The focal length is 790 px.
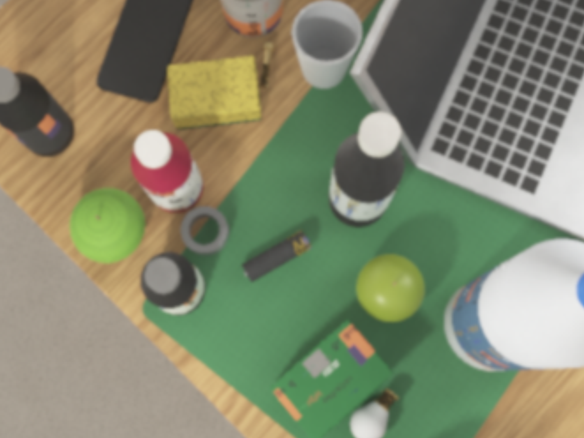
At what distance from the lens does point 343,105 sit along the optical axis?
0.844 metres

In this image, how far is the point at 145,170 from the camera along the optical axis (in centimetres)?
70.4

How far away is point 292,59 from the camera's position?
2.807 feet

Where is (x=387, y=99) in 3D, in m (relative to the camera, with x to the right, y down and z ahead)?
(0.086, -0.108, 0.718)

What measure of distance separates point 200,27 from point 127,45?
0.082m

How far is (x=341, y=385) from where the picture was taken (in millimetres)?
735

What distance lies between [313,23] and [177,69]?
0.486 feet

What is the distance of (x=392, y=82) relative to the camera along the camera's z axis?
0.716 metres

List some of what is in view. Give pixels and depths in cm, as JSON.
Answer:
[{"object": "bulb", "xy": [373, 417], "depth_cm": 75.2}, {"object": "bottle", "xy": [166, 172], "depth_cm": 70.6}]

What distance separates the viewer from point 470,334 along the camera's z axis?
69.4 cm

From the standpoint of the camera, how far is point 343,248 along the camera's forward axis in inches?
32.05

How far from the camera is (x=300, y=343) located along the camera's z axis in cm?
79.6

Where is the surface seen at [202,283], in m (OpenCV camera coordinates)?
(-0.088, 0.063, 0.777)
